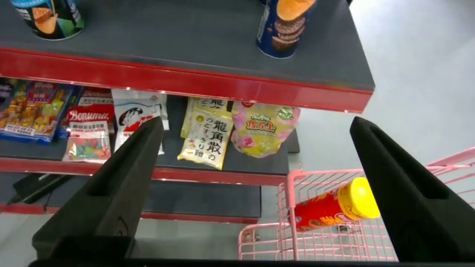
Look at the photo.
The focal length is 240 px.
- range to the cart @ (357,241): 112.0 centimetres.
- real length of the red snack bag @ (87,147): 16.2 centimetres.
- the red snack bag @ (87,147) depth: 67.8 centimetres.
- the red snack bag @ (87,147) measured width: 10.6 centimetres.
- the yellow lid @ (364,200) vs the can @ (52,17) farther: The yellow lid.
